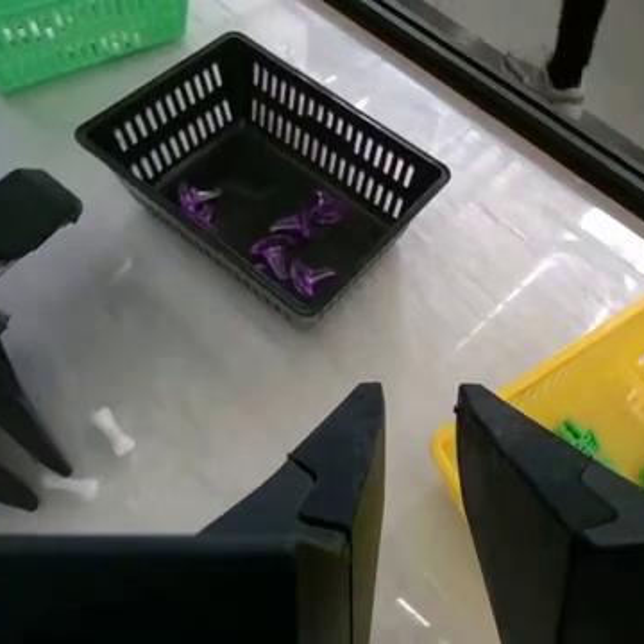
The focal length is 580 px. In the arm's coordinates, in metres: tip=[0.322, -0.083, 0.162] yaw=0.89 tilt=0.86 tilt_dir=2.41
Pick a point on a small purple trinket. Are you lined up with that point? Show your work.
Small purple trinket: pixel (306, 276)
Going straight down, the gripper lands at: (376, 540)
Gap right in the picture ~ -0.040 m
Gap up in the picture ~ 0.132 m
Picture right, in the arm's axes = (cos(yaw), sin(yaw)) = (cos(0.89), sin(0.89)) = (0.629, 0.777)
Picture up, in the arm's axes = (-sin(yaw), cos(yaw)) = (-0.777, 0.629)
Move = gap right * picture right + gap up * picture up = -0.040 * (0.629, 0.777) + 0.132 * (-0.777, 0.629) = (-0.128, 0.052) m
Target = tip + move = (0.322, -0.083) + (-0.128, 0.052) = (0.194, -0.031) m
Distance to move = sqrt((-0.128)**2 + 0.052**2) = 0.138 m
Lined up (within 0.02 m)? 0.138 >= 0.02, so no
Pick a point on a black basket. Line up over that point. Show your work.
Black basket: pixel (231, 126)
Going straight down, the gripper lands at: (376, 540)
Gap right in the picture ~ -0.092 m
Gap up in the picture ~ 0.232 m
Picture right, in the arm's axes = (cos(yaw), sin(yaw)) = (cos(0.89), sin(0.89)) = (0.629, 0.777)
Picture up, in the arm's axes = (-sin(yaw), cos(yaw)) = (-0.777, 0.629)
Move = gap right * picture right + gap up * picture up = -0.092 * (0.629, 0.777) + 0.232 * (-0.777, 0.629) = (-0.238, 0.074) m
Target = tip + move = (0.322, -0.083) + (-0.238, 0.074) = (0.084, -0.009) m
Distance to move = sqrt((-0.238)**2 + 0.074**2) = 0.249 m
Lined up before the move (within 0.02 m)? 0.249 >= 0.02, so no
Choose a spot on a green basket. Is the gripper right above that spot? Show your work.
Green basket: pixel (29, 42)
Going straight down, the gripper lands at: (376, 540)
Gap right in the picture ~ -0.208 m
Gap up in the picture ~ 0.261 m
Picture right, in the arm's axes = (cos(yaw), sin(yaw)) = (cos(0.89), sin(0.89)) = (0.629, 0.777)
Picture up, in the arm's axes = (-sin(yaw), cos(yaw)) = (-0.777, 0.629)
Move = gap right * picture right + gap up * picture up = -0.208 * (0.629, 0.777) + 0.261 * (-0.777, 0.629) = (-0.334, 0.003) m
Target = tip + move = (0.322, -0.083) + (-0.334, 0.003) = (-0.012, -0.080) m
Distance to move = sqrt((-0.334)**2 + 0.003**2) = 0.334 m
Lined up (within 0.02 m)? 0.334 >= 0.02, so no
